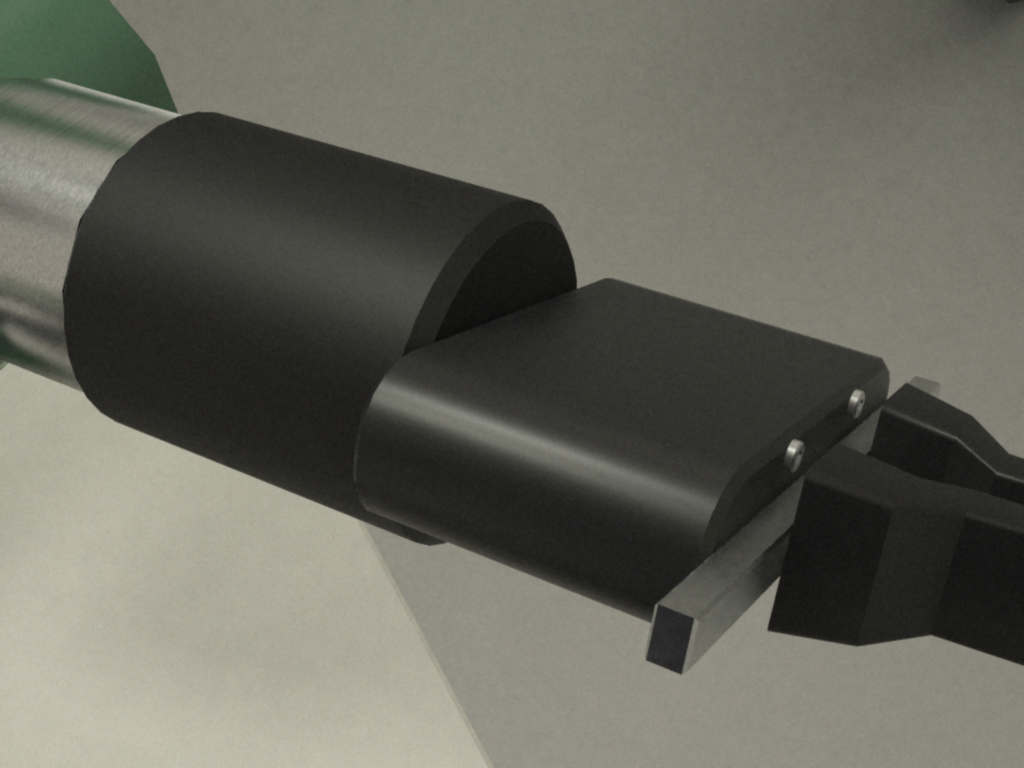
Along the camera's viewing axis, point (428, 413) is 22.2 cm out.
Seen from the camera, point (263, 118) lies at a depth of 184.6 cm.
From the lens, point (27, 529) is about 46.9 cm away.
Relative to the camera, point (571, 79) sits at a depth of 190.9 cm.
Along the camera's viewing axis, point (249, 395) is 25.5 cm out.
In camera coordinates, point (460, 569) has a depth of 132.8 cm.
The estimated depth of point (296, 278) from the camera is 25.0 cm.
